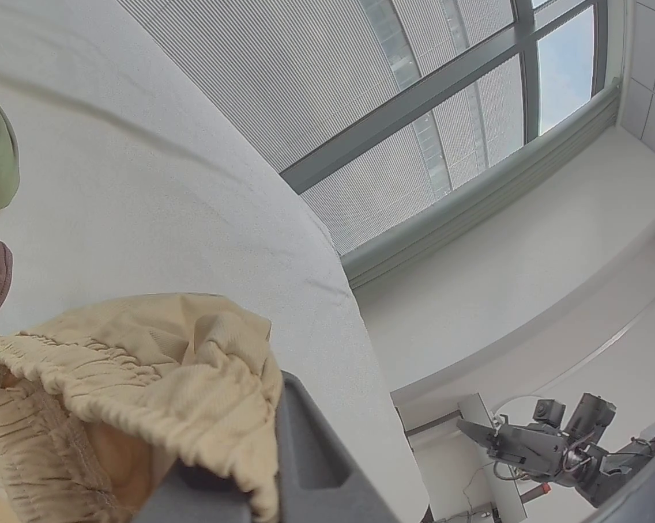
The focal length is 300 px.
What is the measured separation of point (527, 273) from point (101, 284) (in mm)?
2307

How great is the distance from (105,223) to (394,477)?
947 millimetres

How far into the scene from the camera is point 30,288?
176 mm

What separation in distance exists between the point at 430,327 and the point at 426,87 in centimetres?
149.4

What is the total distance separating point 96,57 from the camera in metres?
0.374

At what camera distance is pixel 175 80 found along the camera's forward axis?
71.1 cm

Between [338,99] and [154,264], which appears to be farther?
[338,99]

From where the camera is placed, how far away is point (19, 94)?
0.200 meters

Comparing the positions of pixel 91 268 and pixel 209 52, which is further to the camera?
pixel 209 52

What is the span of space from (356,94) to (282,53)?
1.423ft

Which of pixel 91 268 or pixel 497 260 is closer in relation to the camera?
pixel 91 268

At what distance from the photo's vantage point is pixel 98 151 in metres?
0.315

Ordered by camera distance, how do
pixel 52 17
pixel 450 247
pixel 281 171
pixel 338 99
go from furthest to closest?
1. pixel 450 247
2. pixel 281 171
3. pixel 338 99
4. pixel 52 17

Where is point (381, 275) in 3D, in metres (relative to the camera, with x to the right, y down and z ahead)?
(0.389, 0.104, 2.178)

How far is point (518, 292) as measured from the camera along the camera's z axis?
1.915 m

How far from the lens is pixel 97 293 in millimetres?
247

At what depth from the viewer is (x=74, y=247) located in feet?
0.774

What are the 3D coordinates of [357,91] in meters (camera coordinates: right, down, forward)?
(0.176, -0.807, 1.321)

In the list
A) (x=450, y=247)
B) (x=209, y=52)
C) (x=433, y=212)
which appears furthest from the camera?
(x=450, y=247)

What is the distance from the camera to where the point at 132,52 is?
53.0 centimetres

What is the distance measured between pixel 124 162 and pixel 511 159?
216.7 centimetres

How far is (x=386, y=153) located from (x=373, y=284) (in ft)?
3.307

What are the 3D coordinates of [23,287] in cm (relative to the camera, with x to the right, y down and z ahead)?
(-24.9, 3.3, 17.0)
